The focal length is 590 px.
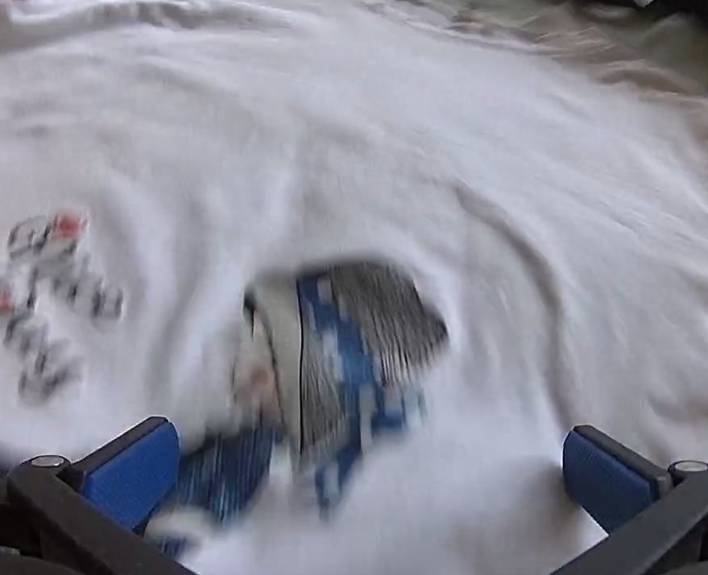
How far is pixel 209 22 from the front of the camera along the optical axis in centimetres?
34.1

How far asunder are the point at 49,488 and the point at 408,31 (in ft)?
1.075

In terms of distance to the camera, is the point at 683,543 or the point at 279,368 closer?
the point at 683,543

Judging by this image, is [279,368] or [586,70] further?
[586,70]

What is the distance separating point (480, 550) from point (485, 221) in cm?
11.7

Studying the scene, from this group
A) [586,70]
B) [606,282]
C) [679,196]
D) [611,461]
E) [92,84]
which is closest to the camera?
[611,461]

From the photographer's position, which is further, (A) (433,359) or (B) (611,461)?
(A) (433,359)

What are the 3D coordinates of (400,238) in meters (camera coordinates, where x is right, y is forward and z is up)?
(0.016, 0.201, 0.016)

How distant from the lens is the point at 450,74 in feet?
0.959

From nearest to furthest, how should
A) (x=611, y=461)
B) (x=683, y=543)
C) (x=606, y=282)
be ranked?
(x=683, y=543), (x=611, y=461), (x=606, y=282)

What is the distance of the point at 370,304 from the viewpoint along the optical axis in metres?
0.181

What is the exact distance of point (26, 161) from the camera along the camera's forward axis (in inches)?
9.11

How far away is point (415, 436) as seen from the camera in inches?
5.88

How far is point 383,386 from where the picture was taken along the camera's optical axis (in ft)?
0.525

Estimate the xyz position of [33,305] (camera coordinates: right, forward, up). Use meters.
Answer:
(-0.104, 0.175, -0.006)

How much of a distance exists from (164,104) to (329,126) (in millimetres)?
81

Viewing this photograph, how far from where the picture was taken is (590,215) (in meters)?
0.211

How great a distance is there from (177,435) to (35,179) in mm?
141

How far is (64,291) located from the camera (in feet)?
0.591

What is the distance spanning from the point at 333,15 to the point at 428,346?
0.261 meters

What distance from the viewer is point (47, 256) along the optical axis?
0.190m

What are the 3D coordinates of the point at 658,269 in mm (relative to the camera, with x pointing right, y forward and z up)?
(106, 191, 6)

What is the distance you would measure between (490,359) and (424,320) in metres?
0.023
